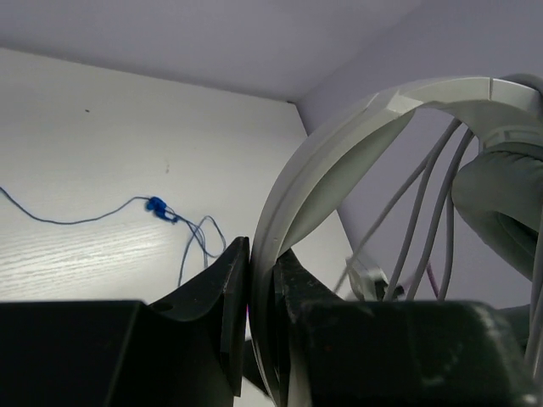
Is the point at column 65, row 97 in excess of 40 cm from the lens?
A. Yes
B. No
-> A. Yes
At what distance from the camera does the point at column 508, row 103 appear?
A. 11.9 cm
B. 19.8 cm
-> A. 11.9 cm
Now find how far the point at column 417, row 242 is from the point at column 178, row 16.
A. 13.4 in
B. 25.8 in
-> B. 25.8 in
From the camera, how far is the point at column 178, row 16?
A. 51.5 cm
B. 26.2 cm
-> A. 51.5 cm
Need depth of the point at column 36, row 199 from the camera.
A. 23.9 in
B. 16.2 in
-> B. 16.2 in
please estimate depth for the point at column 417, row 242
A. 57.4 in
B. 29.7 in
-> B. 29.7 in
